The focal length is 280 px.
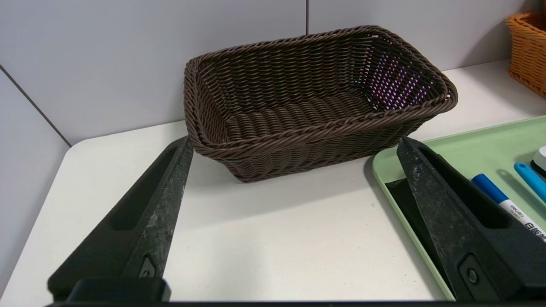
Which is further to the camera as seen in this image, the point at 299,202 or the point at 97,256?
the point at 299,202

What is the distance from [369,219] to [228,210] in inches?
6.45

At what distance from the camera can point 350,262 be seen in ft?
0.913

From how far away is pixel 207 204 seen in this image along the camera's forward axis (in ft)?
1.122

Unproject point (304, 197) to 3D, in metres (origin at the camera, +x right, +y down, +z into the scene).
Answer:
(0.042, 0.056, 0.336)

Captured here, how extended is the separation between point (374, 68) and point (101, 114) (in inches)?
16.81

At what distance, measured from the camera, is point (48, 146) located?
407mm

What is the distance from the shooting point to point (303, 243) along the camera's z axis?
297 mm

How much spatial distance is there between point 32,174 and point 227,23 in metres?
0.334

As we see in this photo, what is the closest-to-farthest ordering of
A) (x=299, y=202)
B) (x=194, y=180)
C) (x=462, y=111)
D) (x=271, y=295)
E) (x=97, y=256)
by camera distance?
1. (x=97, y=256)
2. (x=271, y=295)
3. (x=299, y=202)
4. (x=194, y=180)
5. (x=462, y=111)

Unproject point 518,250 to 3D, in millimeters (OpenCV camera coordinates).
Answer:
(60, 24, 66)

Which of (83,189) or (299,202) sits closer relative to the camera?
(299,202)

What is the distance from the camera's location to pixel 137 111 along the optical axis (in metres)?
0.434

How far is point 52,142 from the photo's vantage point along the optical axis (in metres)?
0.416

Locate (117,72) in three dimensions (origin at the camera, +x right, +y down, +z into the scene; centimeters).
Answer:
(-21.5, -11.1, 38.4)

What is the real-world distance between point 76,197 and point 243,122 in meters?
0.253

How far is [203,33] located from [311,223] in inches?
11.15

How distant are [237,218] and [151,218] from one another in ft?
0.837

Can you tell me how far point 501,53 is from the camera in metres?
0.498

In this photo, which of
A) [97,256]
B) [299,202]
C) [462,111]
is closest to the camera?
[97,256]

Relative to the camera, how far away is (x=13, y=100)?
361 mm

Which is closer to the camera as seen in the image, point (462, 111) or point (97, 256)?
point (97, 256)

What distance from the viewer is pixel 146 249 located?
7.4 cm
